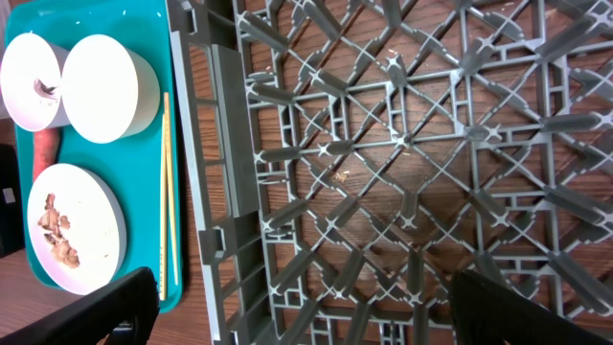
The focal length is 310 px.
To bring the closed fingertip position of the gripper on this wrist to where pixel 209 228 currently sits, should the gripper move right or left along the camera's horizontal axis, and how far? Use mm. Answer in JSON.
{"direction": "left", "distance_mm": 78}

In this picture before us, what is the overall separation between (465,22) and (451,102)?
0.07 m

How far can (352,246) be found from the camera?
30.4 centimetres

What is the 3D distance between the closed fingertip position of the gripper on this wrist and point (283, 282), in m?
0.17

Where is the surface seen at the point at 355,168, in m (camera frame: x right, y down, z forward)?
(0.050, -0.003, 0.300)

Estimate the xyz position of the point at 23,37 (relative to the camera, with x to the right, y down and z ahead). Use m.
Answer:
(-0.358, -0.170, 0.394)

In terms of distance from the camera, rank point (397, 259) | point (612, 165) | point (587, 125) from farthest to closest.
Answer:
point (397, 259), point (612, 165), point (587, 125)

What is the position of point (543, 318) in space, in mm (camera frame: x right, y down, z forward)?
(49, 30, 62)

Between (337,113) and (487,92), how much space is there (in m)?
0.13

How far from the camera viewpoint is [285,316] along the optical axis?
33.7 centimetres

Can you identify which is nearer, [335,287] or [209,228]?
[335,287]

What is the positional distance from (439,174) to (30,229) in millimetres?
579

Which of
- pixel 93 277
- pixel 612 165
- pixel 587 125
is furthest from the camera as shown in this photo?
pixel 93 277

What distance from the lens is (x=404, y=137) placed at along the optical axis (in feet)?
0.89

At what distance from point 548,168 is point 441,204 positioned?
0.08 meters

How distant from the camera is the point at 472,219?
0.872ft

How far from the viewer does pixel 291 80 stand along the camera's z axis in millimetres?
315

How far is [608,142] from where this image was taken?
0.22m

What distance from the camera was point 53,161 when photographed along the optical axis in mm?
454

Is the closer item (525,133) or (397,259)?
(525,133)

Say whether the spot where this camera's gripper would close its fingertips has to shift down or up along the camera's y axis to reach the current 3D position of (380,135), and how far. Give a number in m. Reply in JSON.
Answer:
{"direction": "up", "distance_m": 0.067}

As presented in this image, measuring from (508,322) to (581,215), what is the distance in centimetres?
18.8

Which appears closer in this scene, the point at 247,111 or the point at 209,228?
the point at 209,228

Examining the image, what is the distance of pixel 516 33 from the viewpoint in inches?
9.07

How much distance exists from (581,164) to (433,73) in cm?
12.8

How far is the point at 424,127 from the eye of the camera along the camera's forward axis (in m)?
0.27

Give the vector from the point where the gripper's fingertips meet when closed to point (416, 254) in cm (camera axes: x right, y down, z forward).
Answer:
(9.9, 3.8, 17.8)
